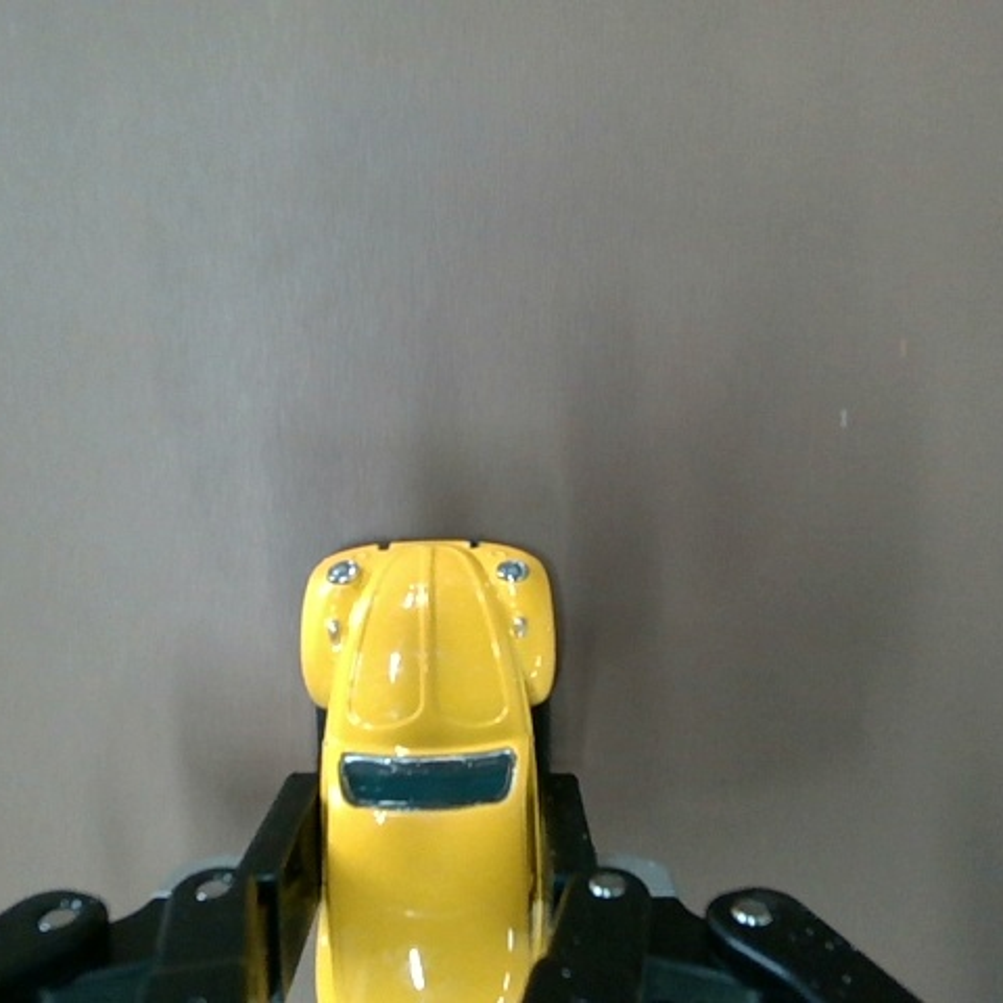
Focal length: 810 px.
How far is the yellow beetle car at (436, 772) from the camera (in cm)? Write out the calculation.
Actual span ≈ 3.7 cm
Endpoints: (320, 772), (535, 772)
Span in pixels = 535 − 320 = 215 px
Distance from the camera = focal length × actual span ÷ span in pixels = 810 × 3.7 ÷ 215 = 13.9 cm
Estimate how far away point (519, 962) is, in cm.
13.4
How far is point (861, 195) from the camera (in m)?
0.161
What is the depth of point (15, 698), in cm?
16.3
